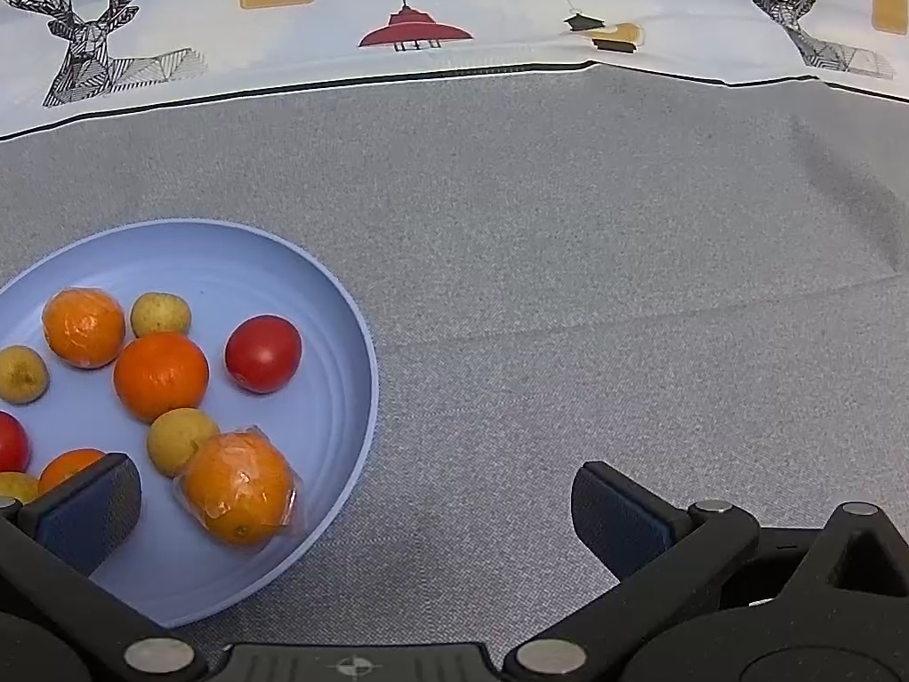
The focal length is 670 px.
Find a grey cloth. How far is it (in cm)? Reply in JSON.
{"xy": [780, 299], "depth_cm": 29.1}
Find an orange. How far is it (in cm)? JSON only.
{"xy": [163, 371], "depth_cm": 25.4}
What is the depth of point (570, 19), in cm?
47.0
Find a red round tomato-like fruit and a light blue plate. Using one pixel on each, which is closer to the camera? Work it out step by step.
Red round tomato-like fruit: at (266, 347), depth ≈ 26.4 cm
Light blue plate: at (172, 572), depth ≈ 22.2 cm
Compare the depths: 22.2 < 26.4
Closer to the camera: light blue plate
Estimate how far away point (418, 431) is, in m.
0.262
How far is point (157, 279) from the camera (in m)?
0.311
